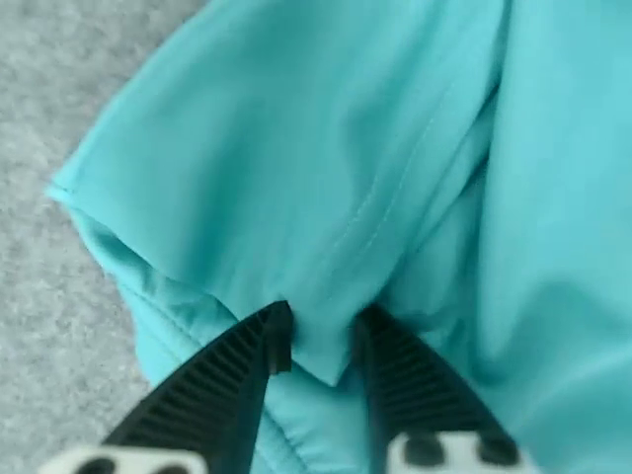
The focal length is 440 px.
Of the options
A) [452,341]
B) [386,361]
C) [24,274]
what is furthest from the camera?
[24,274]

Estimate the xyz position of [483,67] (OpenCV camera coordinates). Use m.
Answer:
(0.041, -0.041, 0.108)

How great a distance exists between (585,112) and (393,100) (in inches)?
1.78

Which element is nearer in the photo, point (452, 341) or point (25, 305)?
point (452, 341)

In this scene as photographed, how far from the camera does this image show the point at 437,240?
120mm

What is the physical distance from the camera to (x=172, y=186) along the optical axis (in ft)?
0.404

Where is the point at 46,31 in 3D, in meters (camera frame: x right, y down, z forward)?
(-0.079, -0.062, 0.133)

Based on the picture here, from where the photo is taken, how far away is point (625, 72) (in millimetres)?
104

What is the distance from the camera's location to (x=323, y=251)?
0.121 m

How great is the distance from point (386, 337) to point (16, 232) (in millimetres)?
125

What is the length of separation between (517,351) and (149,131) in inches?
4.55

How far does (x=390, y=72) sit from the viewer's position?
0.366 feet

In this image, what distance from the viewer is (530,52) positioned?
0.339ft

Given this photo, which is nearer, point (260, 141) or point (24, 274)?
point (260, 141)

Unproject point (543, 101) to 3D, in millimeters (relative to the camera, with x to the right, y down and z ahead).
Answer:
(54, -32, 106)

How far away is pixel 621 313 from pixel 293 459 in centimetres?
9.8

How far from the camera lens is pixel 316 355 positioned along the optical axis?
0.126m

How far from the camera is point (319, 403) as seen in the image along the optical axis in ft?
0.428

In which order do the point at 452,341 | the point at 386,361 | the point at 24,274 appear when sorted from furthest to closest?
the point at 24,274, the point at 452,341, the point at 386,361

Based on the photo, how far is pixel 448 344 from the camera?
12.5 cm

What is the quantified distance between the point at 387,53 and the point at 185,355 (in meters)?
0.100

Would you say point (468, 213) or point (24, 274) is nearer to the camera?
point (468, 213)
